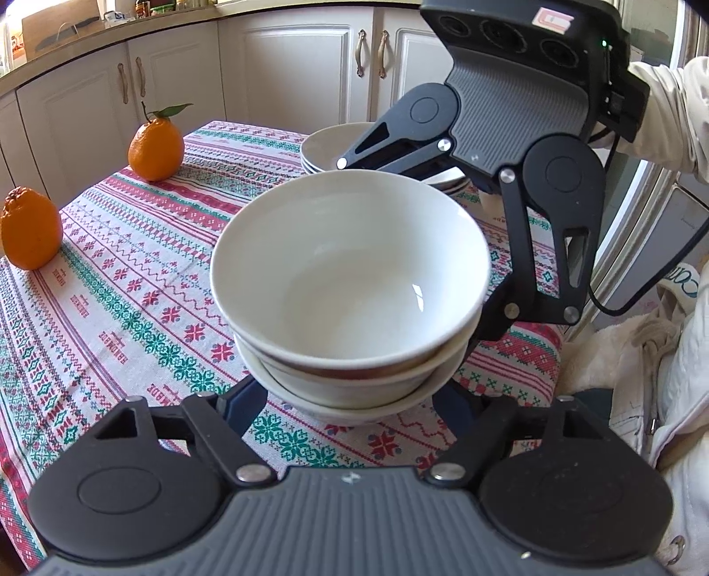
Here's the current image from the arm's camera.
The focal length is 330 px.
Prompt: the red-and-green patterned tablecloth at (133, 274) or the surface at (266, 40) nearer to camera
Response: the red-and-green patterned tablecloth at (133, 274)

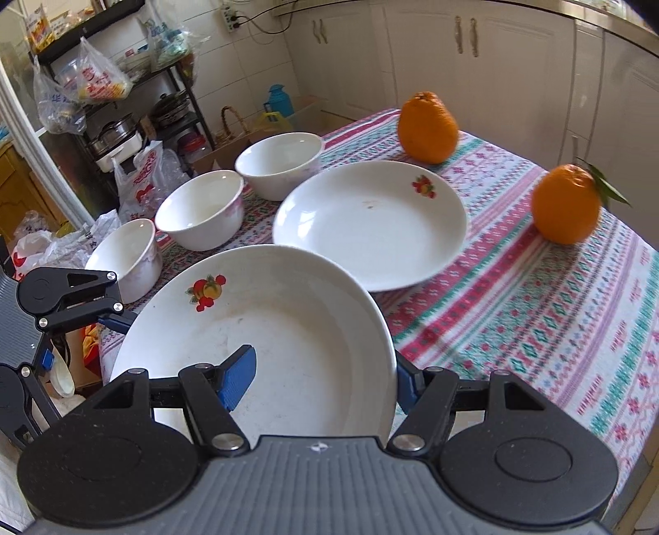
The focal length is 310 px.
Prompt: the surface at (501, 387) or the table at (536, 313) nearer to camera
Response: the surface at (501, 387)

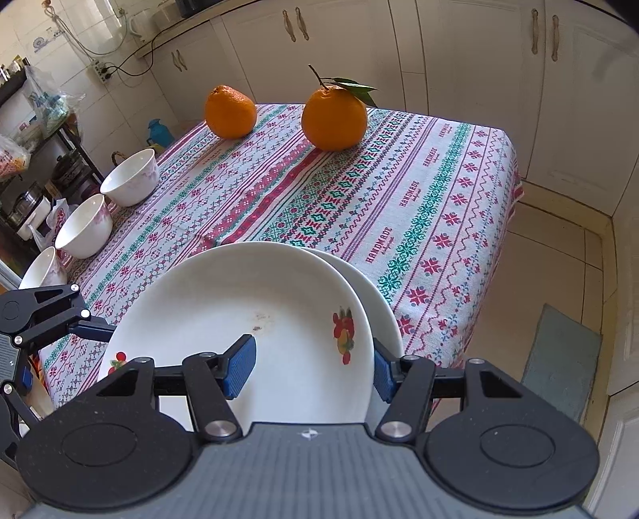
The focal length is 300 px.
Prompt: the surface at (417, 415) or the tablecloth at (360, 192) nearer to camera
Response: the surface at (417, 415)

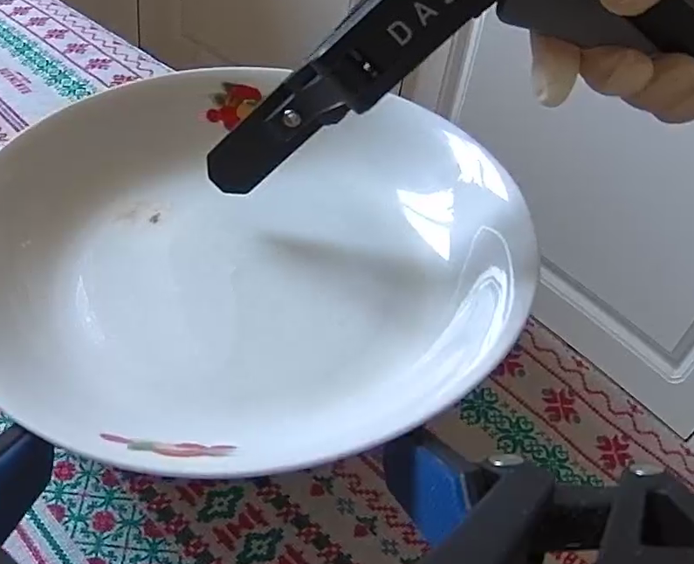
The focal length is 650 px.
Prompt: the surface at (20, 35) or the surface at (469, 234) nearer to camera
Response: the surface at (469, 234)

